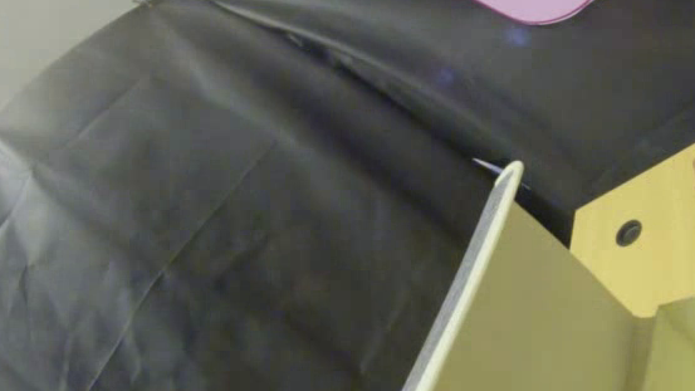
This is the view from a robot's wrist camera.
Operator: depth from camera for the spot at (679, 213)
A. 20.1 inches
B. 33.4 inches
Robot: A
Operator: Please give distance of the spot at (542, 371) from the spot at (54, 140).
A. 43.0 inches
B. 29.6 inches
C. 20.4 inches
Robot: A
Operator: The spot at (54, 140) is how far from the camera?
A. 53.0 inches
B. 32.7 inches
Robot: B
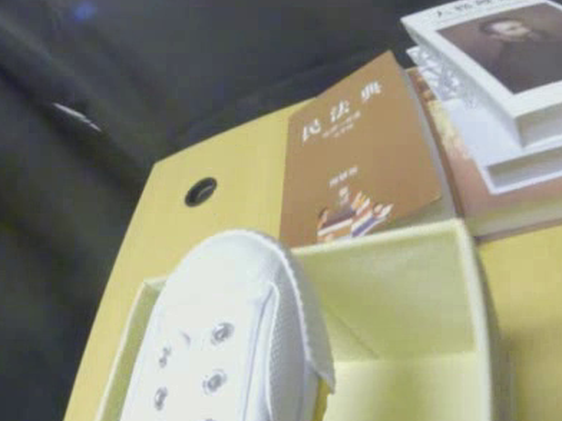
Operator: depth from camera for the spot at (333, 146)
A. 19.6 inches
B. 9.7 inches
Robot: A
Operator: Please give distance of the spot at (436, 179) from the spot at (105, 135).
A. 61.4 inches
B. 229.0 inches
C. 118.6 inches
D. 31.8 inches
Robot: D
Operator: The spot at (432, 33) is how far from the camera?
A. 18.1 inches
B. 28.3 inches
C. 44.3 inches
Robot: A
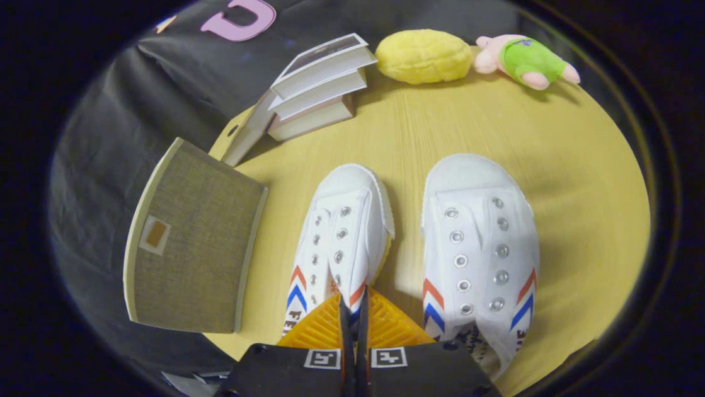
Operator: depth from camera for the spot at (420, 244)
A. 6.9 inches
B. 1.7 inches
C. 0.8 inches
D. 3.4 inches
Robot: A
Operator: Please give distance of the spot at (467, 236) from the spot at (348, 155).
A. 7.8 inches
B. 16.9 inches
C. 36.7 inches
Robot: A
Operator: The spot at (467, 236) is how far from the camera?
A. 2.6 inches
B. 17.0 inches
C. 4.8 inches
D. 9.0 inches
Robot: C
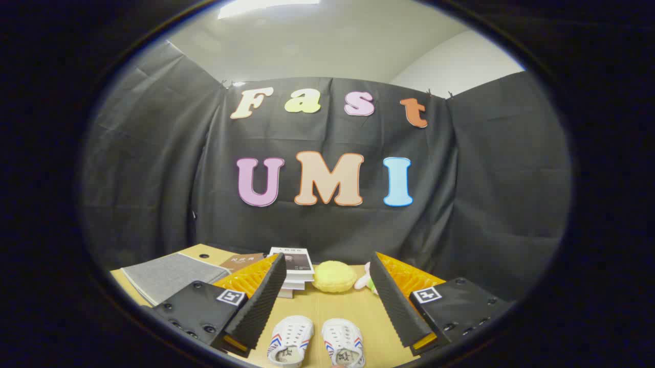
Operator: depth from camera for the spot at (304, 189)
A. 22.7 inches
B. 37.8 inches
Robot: B
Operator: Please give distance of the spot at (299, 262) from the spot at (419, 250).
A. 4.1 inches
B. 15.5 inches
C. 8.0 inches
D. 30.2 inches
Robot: D
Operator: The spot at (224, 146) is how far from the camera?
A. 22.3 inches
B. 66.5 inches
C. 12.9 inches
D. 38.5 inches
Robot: D
